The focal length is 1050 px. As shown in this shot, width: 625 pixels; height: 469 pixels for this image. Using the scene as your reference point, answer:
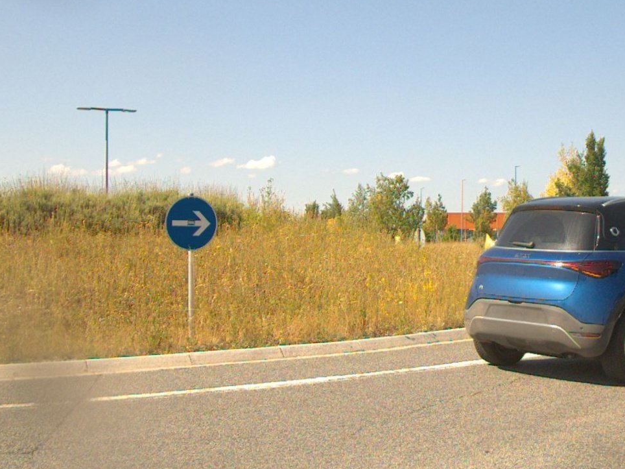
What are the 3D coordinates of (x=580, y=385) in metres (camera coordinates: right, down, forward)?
(2.32, 1.25, 8.94)

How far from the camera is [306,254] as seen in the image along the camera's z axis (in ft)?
58.6

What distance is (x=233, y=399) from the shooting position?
28.7ft

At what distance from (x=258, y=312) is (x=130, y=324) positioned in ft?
4.91

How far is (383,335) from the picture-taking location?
39.8 ft

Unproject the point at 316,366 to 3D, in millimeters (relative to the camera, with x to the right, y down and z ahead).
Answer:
(48, 1234, 10383)

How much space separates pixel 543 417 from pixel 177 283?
773 centimetres

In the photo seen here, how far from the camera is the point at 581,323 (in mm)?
8655

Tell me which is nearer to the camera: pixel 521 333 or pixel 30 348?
pixel 521 333

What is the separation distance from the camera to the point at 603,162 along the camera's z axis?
57.6 metres

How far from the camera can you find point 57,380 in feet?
31.6

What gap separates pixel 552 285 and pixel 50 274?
7667 millimetres

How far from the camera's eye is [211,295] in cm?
1415

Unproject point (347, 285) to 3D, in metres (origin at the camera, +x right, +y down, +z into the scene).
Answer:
(0.50, 0.68, 14.96)

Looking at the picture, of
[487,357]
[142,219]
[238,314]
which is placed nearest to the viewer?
[487,357]

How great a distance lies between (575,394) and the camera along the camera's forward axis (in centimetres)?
853

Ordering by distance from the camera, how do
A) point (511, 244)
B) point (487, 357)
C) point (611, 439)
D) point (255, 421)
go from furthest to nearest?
point (487, 357), point (511, 244), point (255, 421), point (611, 439)

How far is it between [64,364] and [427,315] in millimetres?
4879

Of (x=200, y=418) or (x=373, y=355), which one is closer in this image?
(x=200, y=418)

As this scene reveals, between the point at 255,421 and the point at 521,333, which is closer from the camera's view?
the point at 255,421

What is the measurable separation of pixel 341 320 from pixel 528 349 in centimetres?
374

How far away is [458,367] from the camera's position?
32.8 ft

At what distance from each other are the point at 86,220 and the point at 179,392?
897cm
